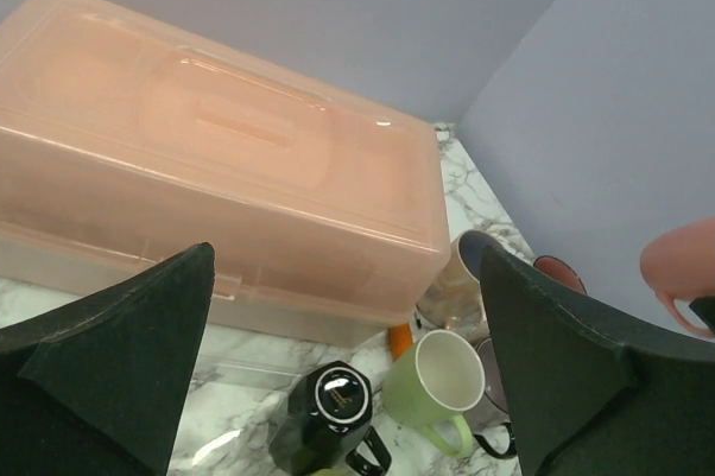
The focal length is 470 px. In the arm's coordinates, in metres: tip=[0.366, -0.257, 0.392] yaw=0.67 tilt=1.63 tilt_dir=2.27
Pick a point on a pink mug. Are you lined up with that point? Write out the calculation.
Pink mug: pixel (694, 261)
Going straight down, the gripper lands at: (229, 421)
Offset right in the image ≈ 0.367 m
Offset up in the image ≈ 0.156 m
Image right, in the arm's axes = (cos(yaw), sin(yaw)) = (cos(0.67), sin(0.67)) = (0.784, 0.621)
Image up, in the arm's axes = (-sin(yaw), cos(yaw)) = (-0.621, 0.784)
Move = offset right × image right + offset up × image up = 0.367 × (0.784, 0.621) + 0.156 × (-0.621, 0.784) = (0.191, 0.350) m
Target = tip + move = (0.366, -0.257) + (0.191, 0.350) = (0.557, 0.093) m
Distance to move = √(0.191² + 0.350²) = 0.399 m
Lined up (within 0.02 m)? 0.399 ≥ 0.02, so no
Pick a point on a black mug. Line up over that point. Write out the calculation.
Black mug: pixel (320, 423)
Going straight down, the gripper lands at: (229, 421)
Offset right in the image ≈ 0.086 m
Offset up in the image ≈ 0.036 m
Image right, in the arm's axes = (cos(yaw), sin(yaw)) = (cos(0.67), sin(0.67)) = (0.784, 0.621)
Image up, in the arm's axes = (-sin(yaw), cos(yaw)) = (-0.621, 0.784)
Move = offset right × image right + offset up × image up = 0.086 × (0.784, 0.621) + 0.036 × (-0.621, 0.784) = (0.045, 0.082) m
Target = tip + move = (0.366, -0.257) + (0.045, 0.082) = (0.411, -0.175) m
Distance to move = √(0.045² + 0.082²) = 0.094 m
Lined up before the move (within 0.02 m)? 0.094 ≥ 0.02, so no
